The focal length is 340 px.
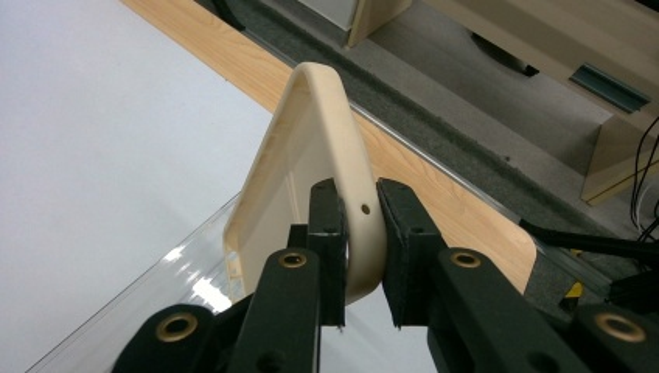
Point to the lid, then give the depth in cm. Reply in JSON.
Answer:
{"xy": [311, 156], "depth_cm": 15.4}

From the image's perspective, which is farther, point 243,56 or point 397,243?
point 243,56

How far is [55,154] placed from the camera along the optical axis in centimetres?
29.9

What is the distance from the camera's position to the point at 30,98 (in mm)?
325

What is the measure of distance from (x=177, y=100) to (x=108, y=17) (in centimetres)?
16.3

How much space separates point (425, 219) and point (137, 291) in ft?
0.820

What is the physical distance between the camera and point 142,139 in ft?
1.069

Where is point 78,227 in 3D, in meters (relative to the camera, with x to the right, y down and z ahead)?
(-0.201, 0.034, 0.269)

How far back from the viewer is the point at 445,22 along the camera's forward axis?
6.089ft

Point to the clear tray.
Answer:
(179, 286)

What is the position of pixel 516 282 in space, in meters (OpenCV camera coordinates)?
(0.196, 0.100, 0.349)

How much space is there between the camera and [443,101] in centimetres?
147.4

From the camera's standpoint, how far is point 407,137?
131.6cm

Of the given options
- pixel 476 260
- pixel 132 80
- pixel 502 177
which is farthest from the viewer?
pixel 502 177

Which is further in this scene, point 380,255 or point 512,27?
point 512,27

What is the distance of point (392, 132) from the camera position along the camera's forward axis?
51.55 inches

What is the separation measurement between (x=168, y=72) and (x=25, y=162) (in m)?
0.163

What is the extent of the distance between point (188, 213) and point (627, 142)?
1629 millimetres

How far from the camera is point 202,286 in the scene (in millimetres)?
263
